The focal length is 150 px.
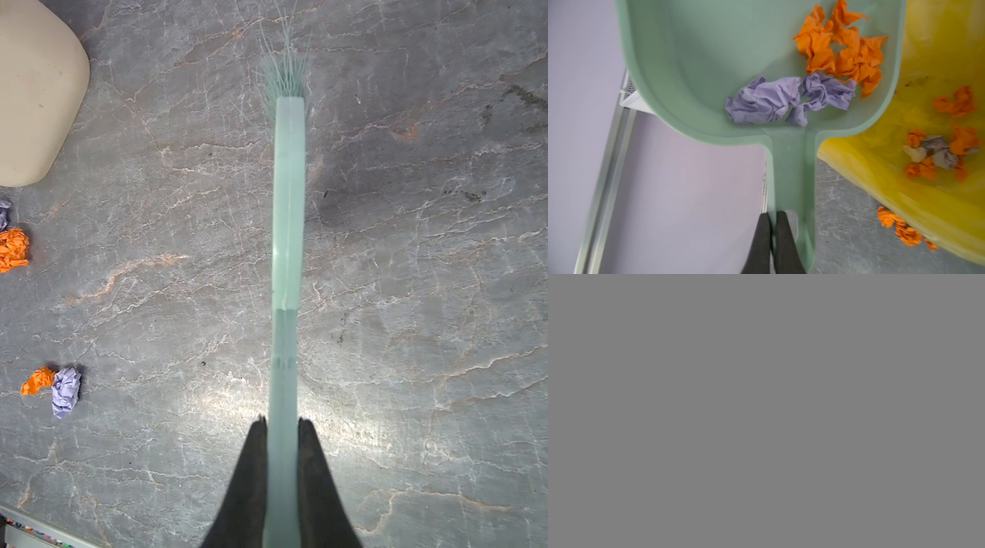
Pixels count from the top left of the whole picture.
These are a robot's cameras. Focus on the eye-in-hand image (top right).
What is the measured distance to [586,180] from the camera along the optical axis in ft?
0.89

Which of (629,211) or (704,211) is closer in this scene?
(629,211)

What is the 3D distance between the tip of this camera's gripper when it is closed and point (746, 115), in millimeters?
64

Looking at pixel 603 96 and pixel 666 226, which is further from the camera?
pixel 666 226

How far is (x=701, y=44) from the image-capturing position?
94 millimetres

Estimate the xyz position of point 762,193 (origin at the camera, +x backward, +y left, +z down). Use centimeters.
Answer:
(-56.5, 2.3, 20.0)

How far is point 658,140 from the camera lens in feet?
1.16

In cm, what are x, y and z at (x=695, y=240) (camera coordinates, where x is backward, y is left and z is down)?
(-41.8, 20.1, 26.7)

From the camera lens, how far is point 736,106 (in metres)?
0.10

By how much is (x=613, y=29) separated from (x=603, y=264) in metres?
0.41

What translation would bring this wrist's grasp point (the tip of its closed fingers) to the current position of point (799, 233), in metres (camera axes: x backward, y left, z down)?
(0.000, -0.019, 0.005)

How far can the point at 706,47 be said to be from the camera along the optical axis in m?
0.10

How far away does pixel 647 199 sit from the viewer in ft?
1.12

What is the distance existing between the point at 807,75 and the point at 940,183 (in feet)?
0.98

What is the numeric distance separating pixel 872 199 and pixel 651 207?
1.583 feet

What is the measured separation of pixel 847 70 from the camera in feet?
0.36

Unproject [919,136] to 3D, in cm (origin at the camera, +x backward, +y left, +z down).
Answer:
(-27.8, -27.2, 0.2)

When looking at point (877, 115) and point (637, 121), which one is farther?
point (637, 121)

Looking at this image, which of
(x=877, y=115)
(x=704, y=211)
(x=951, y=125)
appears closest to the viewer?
(x=877, y=115)

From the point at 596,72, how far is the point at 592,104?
0.05m

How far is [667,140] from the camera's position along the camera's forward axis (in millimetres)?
368

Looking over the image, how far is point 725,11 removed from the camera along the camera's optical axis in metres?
0.10

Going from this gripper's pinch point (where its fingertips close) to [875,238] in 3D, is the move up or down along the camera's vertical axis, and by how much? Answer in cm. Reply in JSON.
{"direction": "down", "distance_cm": 14.3}

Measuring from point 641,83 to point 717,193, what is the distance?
455 millimetres

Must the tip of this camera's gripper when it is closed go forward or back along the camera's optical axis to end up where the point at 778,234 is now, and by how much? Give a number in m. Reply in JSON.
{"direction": "back", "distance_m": 0.019}

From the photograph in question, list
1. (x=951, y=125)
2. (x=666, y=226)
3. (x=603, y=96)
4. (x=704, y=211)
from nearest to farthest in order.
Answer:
1. (x=951, y=125)
2. (x=603, y=96)
3. (x=666, y=226)
4. (x=704, y=211)

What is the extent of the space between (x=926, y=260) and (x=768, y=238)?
0.36 m
